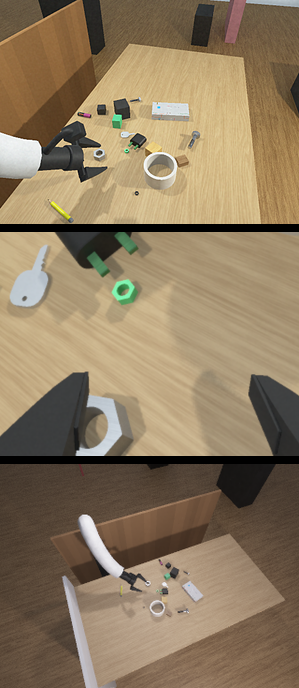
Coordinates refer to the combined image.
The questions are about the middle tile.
In camera coordinates, the nut near (115,435) has a depth of 20.5 centimeters.
The distance separating the key near (32,284) and the nut near (115,435) is roughly 12.7 centimeters.
Of the pair the surface at (269,411) and the key near (32,284), the one farther out is the key near (32,284).
The range from the camera to the surface at (285,326) is 21.5 centimeters.
